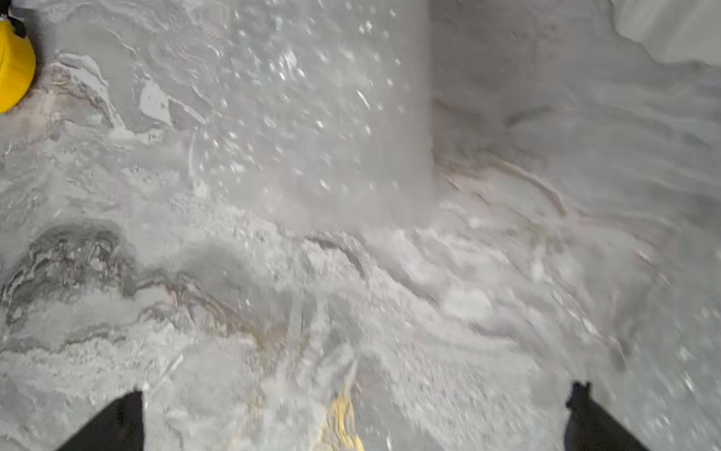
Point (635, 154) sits 20.5 cm from the camera.
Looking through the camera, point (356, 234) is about 24.1 cm away.
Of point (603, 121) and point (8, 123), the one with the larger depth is point (8, 123).
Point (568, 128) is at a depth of 21.4 cm.
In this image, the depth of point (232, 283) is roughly 26.2 cm.
